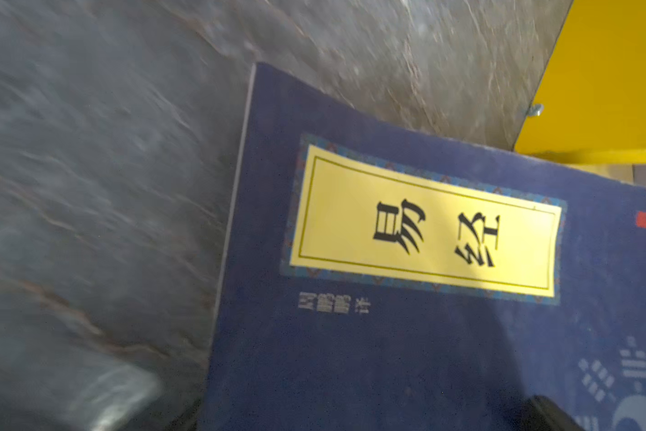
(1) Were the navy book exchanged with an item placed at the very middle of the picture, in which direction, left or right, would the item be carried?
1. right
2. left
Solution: 1
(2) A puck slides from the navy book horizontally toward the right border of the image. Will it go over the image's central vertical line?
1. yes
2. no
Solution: 2
